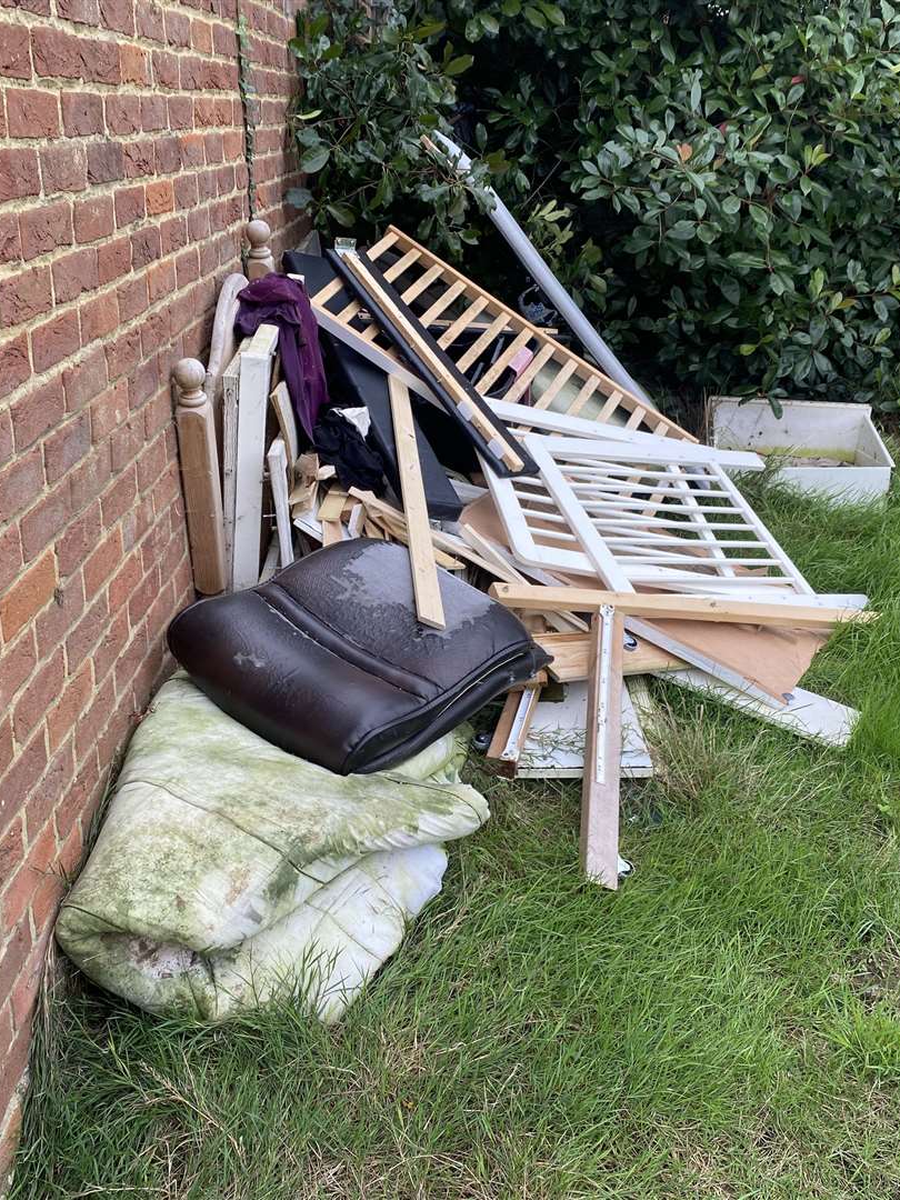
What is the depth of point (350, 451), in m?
3.633
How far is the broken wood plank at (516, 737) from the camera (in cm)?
300.8
